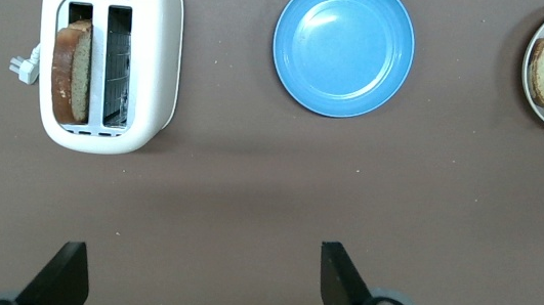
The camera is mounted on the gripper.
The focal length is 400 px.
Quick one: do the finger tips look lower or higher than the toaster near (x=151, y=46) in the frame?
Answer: In the frame, the finger tips appear lower than the toaster near (x=151, y=46).
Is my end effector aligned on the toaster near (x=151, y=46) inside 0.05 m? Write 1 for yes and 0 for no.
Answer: 0
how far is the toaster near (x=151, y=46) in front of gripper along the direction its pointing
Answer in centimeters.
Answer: About 26.0 cm along the axis.
